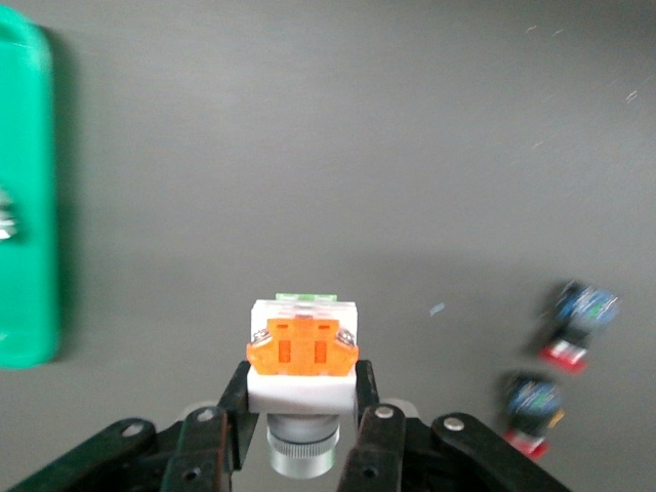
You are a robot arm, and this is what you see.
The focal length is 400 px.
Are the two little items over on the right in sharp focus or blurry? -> Blurry
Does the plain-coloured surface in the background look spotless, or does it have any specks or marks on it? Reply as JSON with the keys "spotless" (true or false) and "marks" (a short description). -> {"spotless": false, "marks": "a few small pale specks"}
Which is closest to the camera between the point at (485, 231) and the spot at (302, 355)? -> the spot at (302, 355)
which one closer to camera, the point at (259, 334) or the point at (612, 117)? -> the point at (259, 334)
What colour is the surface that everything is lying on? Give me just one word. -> Grey
